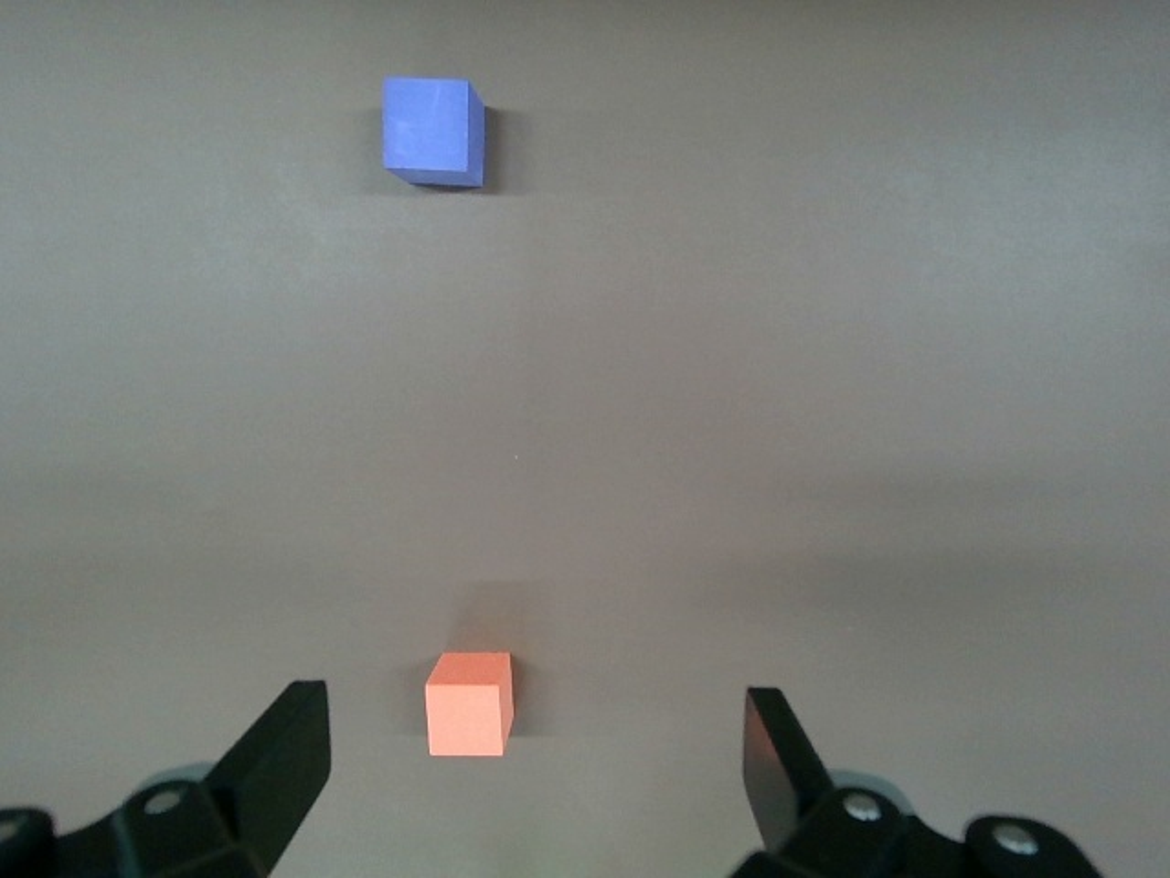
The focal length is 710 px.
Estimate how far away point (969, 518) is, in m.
0.585
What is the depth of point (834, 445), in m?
0.578
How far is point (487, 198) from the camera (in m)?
0.552
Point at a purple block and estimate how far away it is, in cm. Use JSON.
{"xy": [434, 128], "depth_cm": 49.2}
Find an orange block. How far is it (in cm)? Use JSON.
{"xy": [470, 703], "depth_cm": 56.8}
